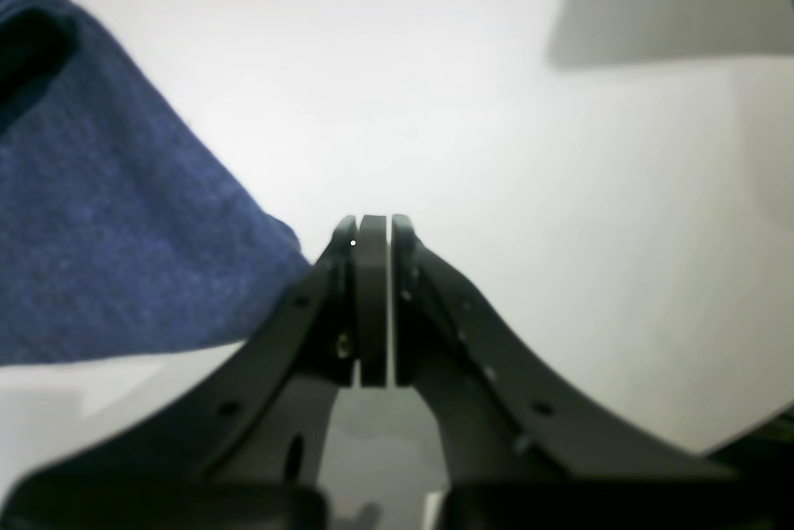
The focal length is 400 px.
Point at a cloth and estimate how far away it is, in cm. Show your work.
Position in the image: (115, 255)
Endpoints: (123, 51), (123, 354)
Size in the image = 354 - 51 = 303 px
Actual size: about 8.5 cm
Depth = focal length * actual size / size in the image = 400 * 8.5 / 303 = 11.2 cm
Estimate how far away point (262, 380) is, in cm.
6.4
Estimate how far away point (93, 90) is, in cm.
10.7
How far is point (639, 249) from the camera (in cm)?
17.1
